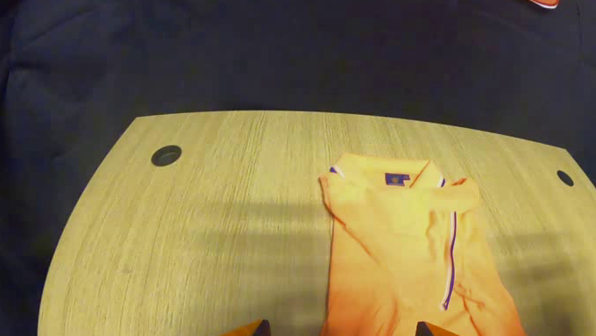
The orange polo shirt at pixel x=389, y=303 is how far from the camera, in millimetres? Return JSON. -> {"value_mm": 259}
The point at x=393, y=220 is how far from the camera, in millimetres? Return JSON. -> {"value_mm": 346}
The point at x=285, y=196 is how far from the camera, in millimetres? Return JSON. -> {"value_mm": 395}
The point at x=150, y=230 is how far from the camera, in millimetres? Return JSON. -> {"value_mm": 348}
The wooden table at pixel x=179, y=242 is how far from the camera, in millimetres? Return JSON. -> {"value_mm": 333}
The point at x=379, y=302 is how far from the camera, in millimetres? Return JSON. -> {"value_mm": 261}
